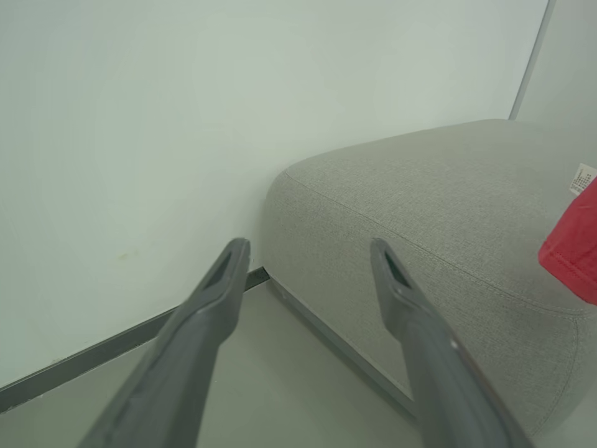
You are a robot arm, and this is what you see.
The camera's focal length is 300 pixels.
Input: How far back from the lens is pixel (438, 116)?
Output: 101.9 cm
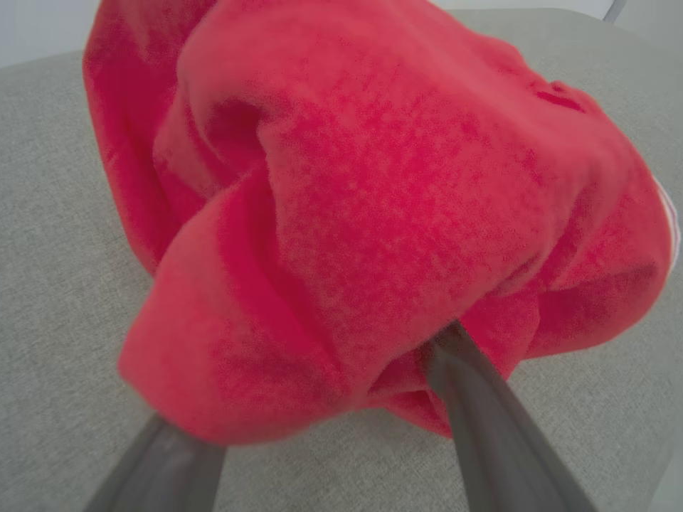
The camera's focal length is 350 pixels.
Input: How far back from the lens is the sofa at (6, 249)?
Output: 13.6 cm
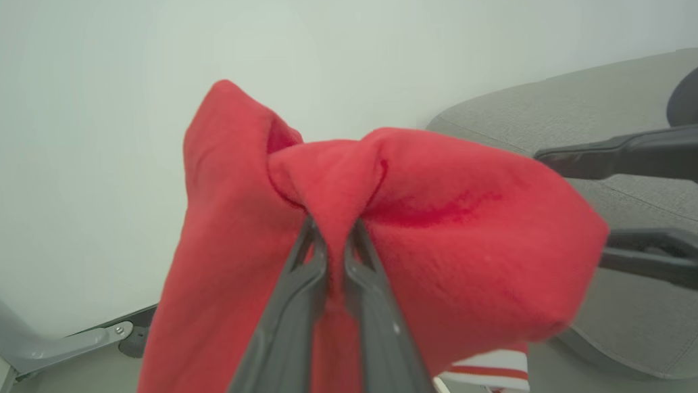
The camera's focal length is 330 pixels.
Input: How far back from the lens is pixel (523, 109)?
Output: 61.1 cm
